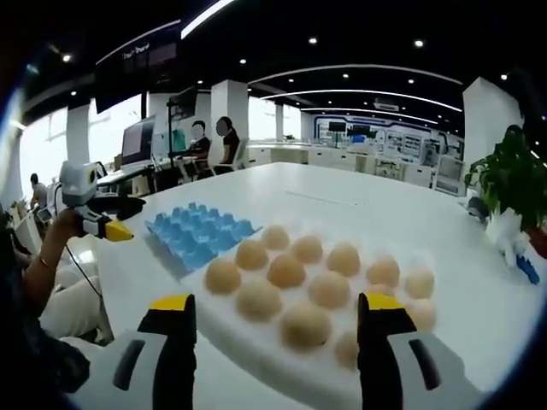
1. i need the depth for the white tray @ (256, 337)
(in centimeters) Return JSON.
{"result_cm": 12.6}
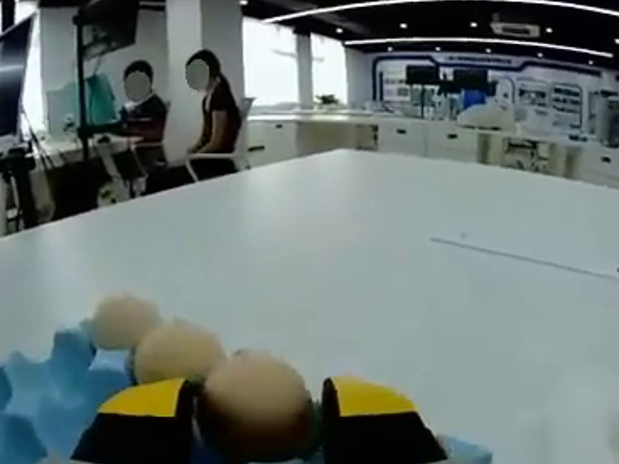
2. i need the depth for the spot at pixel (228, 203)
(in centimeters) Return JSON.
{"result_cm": 53.0}
